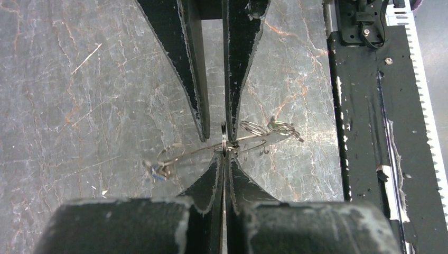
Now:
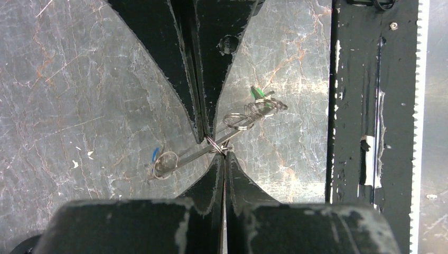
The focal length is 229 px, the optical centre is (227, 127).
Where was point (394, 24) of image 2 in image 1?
[389, 59]
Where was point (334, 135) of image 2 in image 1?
[347, 166]
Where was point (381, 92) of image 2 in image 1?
[388, 121]
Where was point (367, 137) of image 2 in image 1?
[383, 167]
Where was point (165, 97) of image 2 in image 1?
[178, 136]
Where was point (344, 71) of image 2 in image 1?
[348, 103]
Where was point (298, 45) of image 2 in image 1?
[301, 83]
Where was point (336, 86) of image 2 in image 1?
[342, 118]
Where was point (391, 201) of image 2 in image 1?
[425, 238]
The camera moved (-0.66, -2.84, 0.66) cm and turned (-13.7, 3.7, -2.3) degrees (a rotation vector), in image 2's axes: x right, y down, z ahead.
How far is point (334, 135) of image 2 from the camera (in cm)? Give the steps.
In image 1: (347, 166)
Lens distortion: small
Corrected for the turn = (347, 166) rotated by (13.7, -3.7, 2.3) degrees = (327, 115)
Shift in y = 115 - 135 = -20 px
Pixels from centre = 115 - 127 = -12 px
Depth = (focal length * move down - pixels from centre * move ahead) / shift = (229 * (-2.84) - (-12) * 0.66) / (-20) = (-650.36 - (-7.92)) / (-20) = -642.44 / (-20) = 32.1 cm
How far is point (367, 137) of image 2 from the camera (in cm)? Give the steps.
In image 1: (383, 167)
Lens distortion: small
Corrected for the turn = (383, 167) rotated by (13.7, -3.7, 2.3) degrees = (360, 117)
Shift in y = 117 - 137 = -20 px
Pixels from centre = 117 - 127 = -10 px
Depth = (focal length * move down - pixels from centre * move ahead) / shift = (229 * (-2.84) - (-10) * 0.66) / (-20) = (-650.36 - (-6.6)) / (-20) = -643.76 / (-20) = 32.2 cm
